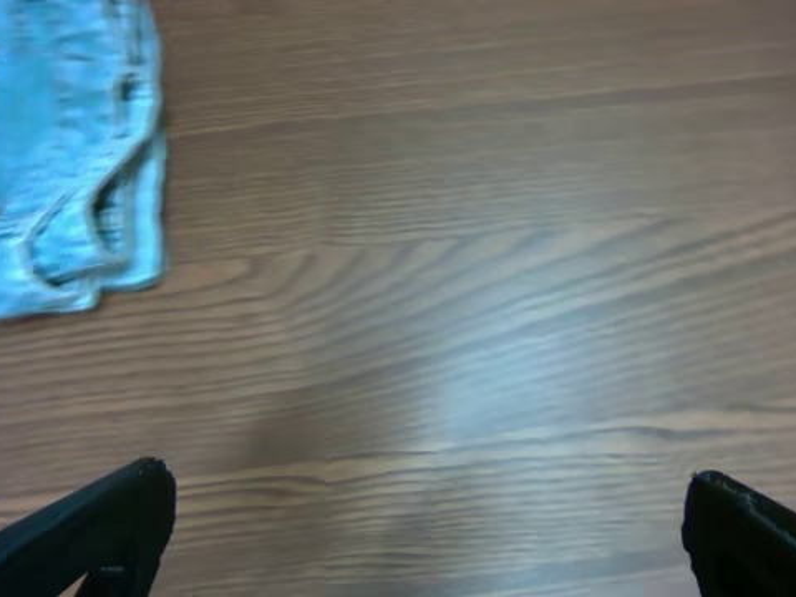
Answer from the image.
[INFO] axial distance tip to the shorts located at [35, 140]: 9.7 in
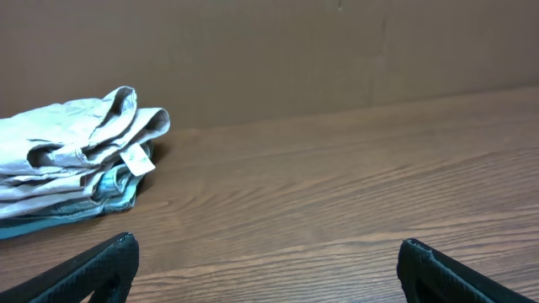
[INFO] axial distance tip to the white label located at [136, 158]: 11.3 in
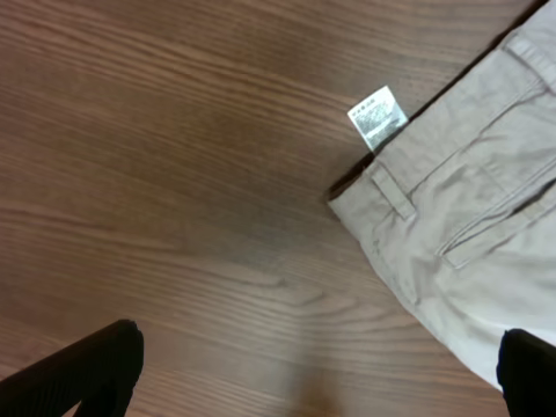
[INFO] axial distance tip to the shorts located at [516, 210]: 8.0 in
